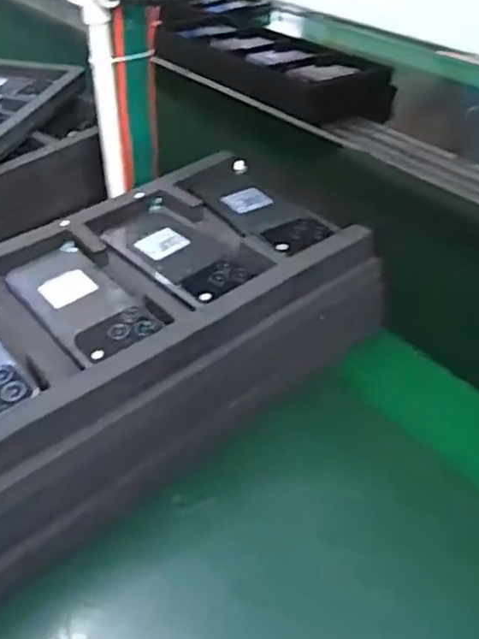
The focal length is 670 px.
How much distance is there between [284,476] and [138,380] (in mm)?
159

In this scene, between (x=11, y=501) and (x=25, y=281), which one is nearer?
(x=11, y=501)

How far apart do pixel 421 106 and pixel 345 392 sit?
53.59 inches

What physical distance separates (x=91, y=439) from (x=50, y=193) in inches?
14.07

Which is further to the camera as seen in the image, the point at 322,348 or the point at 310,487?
the point at 322,348

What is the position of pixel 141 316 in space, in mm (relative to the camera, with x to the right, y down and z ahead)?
(-81, -4, 555)

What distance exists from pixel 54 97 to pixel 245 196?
1.032 feet

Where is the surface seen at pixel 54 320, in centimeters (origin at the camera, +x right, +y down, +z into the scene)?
(-15.5, 0.0, 55.8)

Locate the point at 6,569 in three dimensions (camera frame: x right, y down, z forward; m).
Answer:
(-0.166, 0.172, 0.501)

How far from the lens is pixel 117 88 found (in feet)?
2.261

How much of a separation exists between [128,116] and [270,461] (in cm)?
38.2

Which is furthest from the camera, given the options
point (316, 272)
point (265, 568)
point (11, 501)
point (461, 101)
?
point (461, 101)

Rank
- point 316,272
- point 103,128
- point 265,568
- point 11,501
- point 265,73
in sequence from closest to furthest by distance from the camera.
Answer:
point 11,501 < point 265,568 < point 316,272 < point 103,128 < point 265,73

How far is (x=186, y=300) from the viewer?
0.576 meters

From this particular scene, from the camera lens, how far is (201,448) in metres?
0.602

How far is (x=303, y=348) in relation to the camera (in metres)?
0.657

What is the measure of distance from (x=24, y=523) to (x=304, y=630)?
0.204 meters

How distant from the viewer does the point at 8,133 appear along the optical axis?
2.434 feet

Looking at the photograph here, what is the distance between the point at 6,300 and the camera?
0.568 m

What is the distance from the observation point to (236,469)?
0.602 m

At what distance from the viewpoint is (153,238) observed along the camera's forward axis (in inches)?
25.18

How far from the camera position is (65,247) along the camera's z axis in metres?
0.626

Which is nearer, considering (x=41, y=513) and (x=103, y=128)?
(x=41, y=513)
